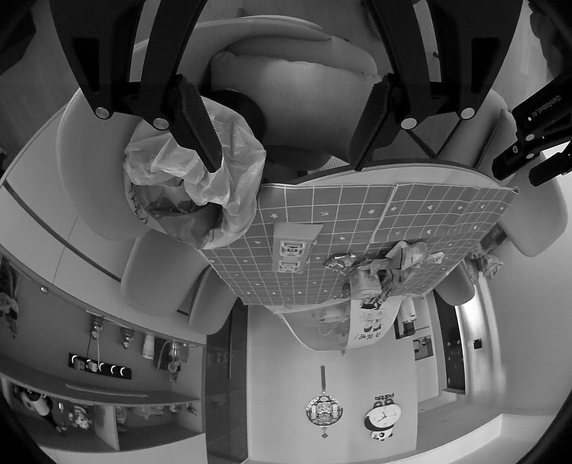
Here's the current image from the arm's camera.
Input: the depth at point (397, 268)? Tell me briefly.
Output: About 512 millimeters.
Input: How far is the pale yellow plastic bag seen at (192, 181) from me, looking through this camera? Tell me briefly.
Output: It's roughly 268 millimeters from the lens.
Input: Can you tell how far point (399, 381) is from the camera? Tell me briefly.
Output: Approximately 1575 millimeters.
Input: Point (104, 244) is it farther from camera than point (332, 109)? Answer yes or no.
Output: Yes
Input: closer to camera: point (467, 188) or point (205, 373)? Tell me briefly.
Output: It's point (467, 188).
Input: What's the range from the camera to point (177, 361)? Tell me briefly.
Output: It's 1307 millimeters away.
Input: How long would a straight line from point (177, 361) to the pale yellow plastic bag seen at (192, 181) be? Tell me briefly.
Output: My estimate is 1683 millimeters.
